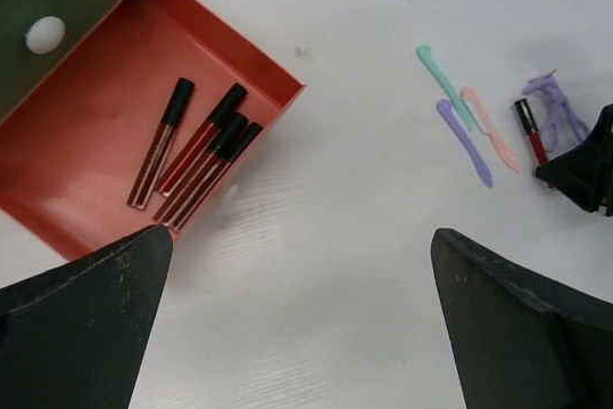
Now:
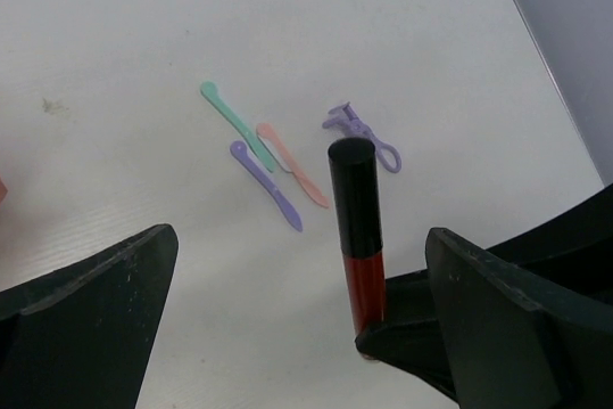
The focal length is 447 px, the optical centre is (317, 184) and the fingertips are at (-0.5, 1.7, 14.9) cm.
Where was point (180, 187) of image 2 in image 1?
[392, 133]
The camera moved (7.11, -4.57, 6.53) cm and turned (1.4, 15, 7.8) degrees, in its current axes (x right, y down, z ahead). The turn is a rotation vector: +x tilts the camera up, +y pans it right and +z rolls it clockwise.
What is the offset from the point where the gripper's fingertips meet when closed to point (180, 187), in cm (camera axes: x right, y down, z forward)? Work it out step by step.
Same point in image 1: (392, 133)
Lens distortion: small
Without the rotation = (392, 133) rotated by (-1.4, -15, -7.8) degrees = (268, 143)
Parallax in x = 268 − 180 = 88 px
Pixels from centre = 268 − 317 = -49 px
Depth = (focal length × move right − pixels from centre × move ahead) / parallax = (447 × 7.11 − (-49) × 6.53) / 88 = (3178.17 − (-319.97)) / 88 = 3498.14 / 88 = 39.8 cm
Right of the camera = (x − centre x) × depth / focal length = (180 − 317) × 39.8 / 447 = -12.2 cm
Down from the camera = (y − centre y) × depth / focal length = (187 − 184) × 39.8 / 447 = 0.3 cm
Offset = (right, down, depth) − fingertips = (-12.2, 0.3, 39.8) − (-0.5, 1.7, 14.9) = (-11.7, -1.4, 24.9) cm
Between the fingers? no
